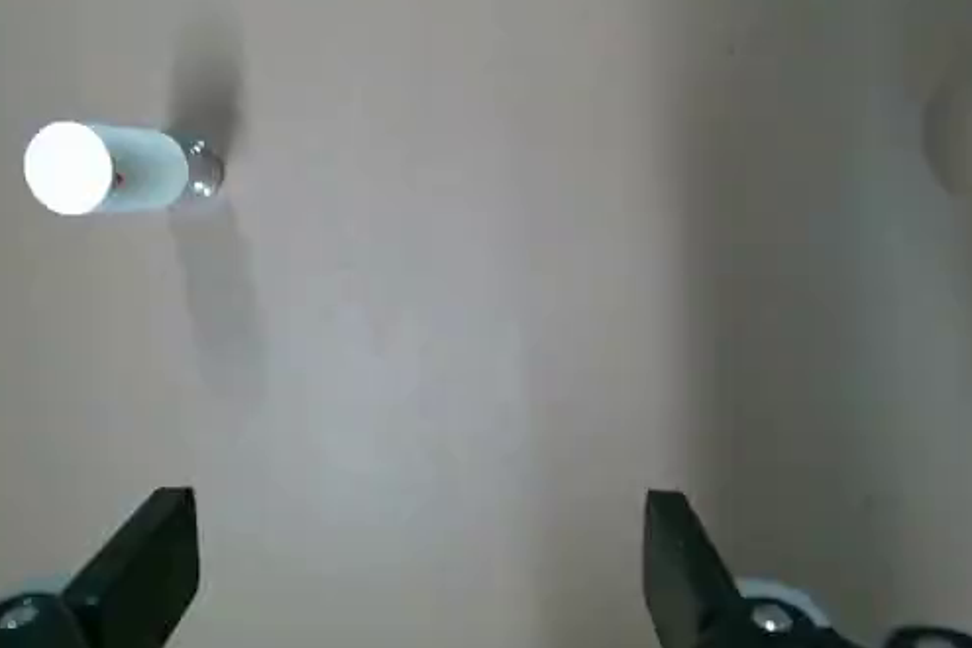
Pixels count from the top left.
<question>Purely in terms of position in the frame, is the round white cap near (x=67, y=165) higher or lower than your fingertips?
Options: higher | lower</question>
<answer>higher</answer>
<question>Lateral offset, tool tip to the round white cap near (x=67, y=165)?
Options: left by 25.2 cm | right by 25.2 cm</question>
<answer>left by 25.2 cm</answer>
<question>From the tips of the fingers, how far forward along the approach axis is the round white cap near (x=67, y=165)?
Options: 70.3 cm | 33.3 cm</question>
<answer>33.3 cm</answer>
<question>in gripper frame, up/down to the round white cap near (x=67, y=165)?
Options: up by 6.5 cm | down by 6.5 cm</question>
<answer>up by 6.5 cm</answer>
